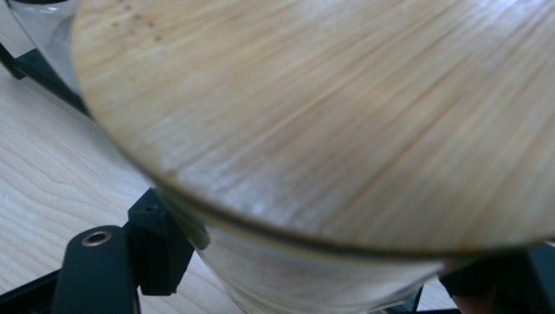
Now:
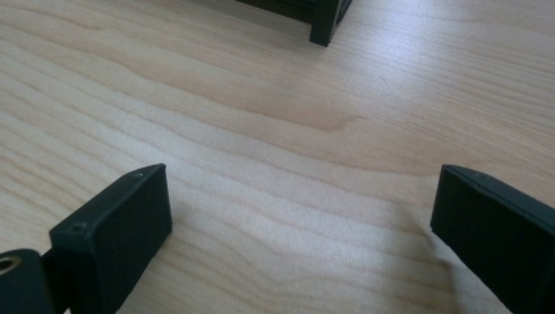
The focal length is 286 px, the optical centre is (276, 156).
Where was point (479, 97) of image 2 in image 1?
out of view
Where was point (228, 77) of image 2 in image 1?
out of view
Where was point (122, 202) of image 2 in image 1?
on the gripper
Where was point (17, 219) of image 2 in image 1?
out of view
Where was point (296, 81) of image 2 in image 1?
out of view
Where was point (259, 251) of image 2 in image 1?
out of view
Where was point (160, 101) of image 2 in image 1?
out of view
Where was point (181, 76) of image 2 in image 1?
out of view
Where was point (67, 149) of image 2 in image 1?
out of view
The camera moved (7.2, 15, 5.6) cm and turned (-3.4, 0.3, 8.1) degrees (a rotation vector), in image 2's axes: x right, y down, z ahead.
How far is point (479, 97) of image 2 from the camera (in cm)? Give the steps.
In image 1: out of view, so can't triangulate
Depth ≈ 13.2 cm
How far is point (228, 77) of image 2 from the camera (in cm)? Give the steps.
In image 1: out of view, so can't triangulate
Depth ≈ 13.1 cm
